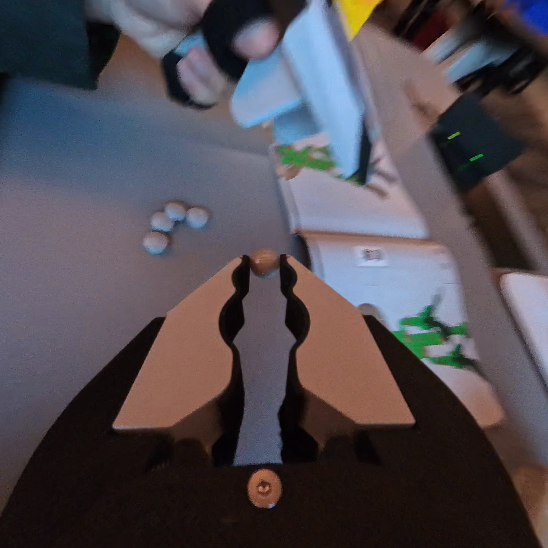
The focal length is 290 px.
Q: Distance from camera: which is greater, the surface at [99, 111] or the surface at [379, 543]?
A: The surface at [99, 111].
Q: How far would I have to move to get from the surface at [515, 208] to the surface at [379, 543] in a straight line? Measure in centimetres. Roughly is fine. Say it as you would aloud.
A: Sixty-one centimetres.
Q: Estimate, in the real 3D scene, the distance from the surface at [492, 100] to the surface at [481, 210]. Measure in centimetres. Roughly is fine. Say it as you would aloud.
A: Four hundred four centimetres.
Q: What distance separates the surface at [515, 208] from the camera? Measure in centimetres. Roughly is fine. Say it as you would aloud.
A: Forty-nine centimetres.
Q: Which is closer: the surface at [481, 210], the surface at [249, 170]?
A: The surface at [249, 170].
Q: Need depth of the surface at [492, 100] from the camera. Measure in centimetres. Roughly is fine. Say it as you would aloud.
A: Three hundred thirty-eight centimetres.
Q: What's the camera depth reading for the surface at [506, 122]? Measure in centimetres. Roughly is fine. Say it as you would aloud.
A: Three hundred twenty-three centimetres.
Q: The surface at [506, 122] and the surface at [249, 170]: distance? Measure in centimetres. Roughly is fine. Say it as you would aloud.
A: Four hundred fourteen centimetres.
